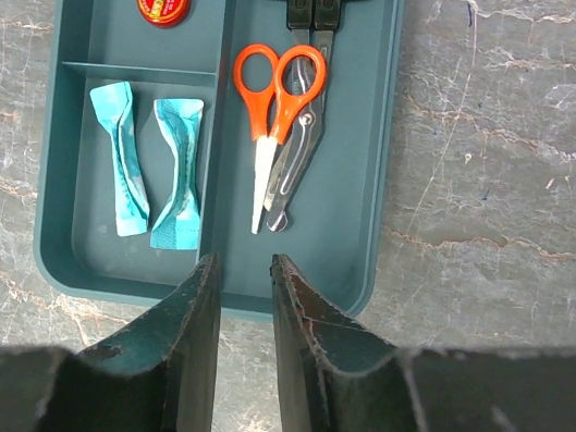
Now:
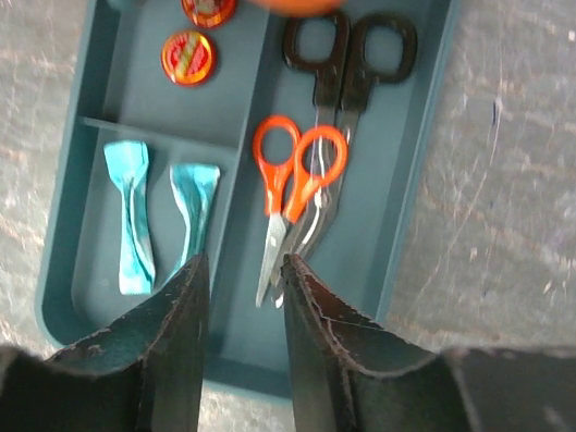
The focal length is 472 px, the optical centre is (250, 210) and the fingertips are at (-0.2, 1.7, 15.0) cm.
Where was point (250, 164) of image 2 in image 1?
[231, 90]
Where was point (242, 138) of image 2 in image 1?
[219, 66]
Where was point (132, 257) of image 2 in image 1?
[126, 198]
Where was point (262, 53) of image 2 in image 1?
out of view
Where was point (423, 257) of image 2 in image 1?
[416, 167]
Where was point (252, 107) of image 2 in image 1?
[225, 36]
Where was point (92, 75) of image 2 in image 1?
[72, 23]
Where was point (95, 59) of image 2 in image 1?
[74, 7]
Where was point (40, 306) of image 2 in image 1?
[40, 255]
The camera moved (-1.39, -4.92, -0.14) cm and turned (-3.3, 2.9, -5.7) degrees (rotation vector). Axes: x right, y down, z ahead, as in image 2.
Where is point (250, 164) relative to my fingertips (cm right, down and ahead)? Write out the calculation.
In image 1: (231, 90)
Lens distortion: small
With the camera's turn undone = (231, 90) rotated by (3.3, -2.9, 5.7) degrees = (220, 58)
Shift in y = 58 − 164 = -106 px
Pixels from centre = 58 − 210 = -152 px
Depth = (focal length × move down − pixels from centre × move ahead) / shift = (472 × (-4.92) − (-152) × (-0.14)) / (-106) = (-2322.24 − 21.28) / (-106) = -2343.52 / (-106) = 22.1 cm
Right of the camera = (x − centre x) × depth / focal length = (250 − 250) × 22.1 / 472 = 0.0 cm
Down from the camera = (y − centre y) × depth / focal length = (164 − 210) × 22.1 / 472 = -2.2 cm
From the fingertips = (right, down, depth) − fingertips = (0.0, -2.2, 22.1) − (-0.2, 1.7, 15.0) = (0.2, -3.9, 7.1) cm
If I closed now, would that point be between the fingertips? no
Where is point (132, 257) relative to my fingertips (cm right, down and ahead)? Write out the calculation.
In image 1: (126, 198)
Lens distortion: small
With the camera's turn undone = (126, 198) rotated by (3.3, -2.9, 5.7) degrees = (103, 157)
Shift in y = 157 − 257 = -100 px
Pixels from centre = 157 − 210 = -53 px
Depth = (focal length × move down − pixels from centre × move ahead) / shift = (472 × (-4.92) − (-53) × (-0.14)) / (-100) = (-2322.24 − 7.42) / (-100) = -2329.66 / (-100) = 23.3 cm
Right of the camera = (x − centre x) × depth / focal length = (132 − 250) × 23.3 / 472 = -5.8 cm
Down from the camera = (y − centre y) × depth / focal length = (257 − 210) × 23.3 / 472 = 2.3 cm
From the fingertips = (right, down, depth) − fingertips = (-5.8, 2.3, 23.3) − (-0.2, 1.7, 15.0) = (-5.6, 0.6, 8.3) cm
If I closed now, would that point be between the fingertips? no
